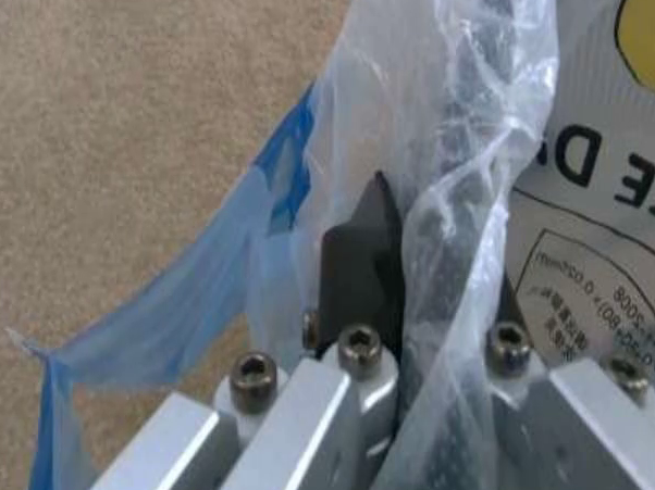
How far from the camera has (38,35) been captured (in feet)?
1.349

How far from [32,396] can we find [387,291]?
0.317 metres

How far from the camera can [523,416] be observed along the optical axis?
0.092m

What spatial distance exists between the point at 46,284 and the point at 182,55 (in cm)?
16.7

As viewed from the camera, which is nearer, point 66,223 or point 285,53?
point 66,223

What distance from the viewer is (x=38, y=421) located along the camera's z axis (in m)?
0.348

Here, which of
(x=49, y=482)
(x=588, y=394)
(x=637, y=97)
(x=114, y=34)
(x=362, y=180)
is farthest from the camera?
(x=114, y=34)

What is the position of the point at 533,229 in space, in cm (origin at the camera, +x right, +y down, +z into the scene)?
(9.0, -0.5, 22.7)

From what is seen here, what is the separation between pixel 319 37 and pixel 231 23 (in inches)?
3.04

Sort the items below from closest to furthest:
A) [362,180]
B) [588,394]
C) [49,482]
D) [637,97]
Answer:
[588,394], [362,180], [637,97], [49,482]

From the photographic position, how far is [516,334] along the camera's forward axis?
10.0 cm

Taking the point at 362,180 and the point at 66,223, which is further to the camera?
the point at 66,223

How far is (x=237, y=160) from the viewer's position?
0.425 metres

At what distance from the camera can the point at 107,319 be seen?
1.187 ft

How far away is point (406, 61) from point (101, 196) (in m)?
0.323

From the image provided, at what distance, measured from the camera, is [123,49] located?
42.5 centimetres

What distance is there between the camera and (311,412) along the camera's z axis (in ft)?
0.279

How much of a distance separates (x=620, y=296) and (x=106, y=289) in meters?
0.318

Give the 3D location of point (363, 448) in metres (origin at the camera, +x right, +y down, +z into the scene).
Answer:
(0.007, 0.028, 0.099)

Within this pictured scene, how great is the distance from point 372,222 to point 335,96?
45mm

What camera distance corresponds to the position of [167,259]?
394mm

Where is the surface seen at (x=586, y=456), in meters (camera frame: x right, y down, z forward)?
(0.039, 0.024, 0.078)

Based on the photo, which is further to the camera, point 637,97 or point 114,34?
point 114,34
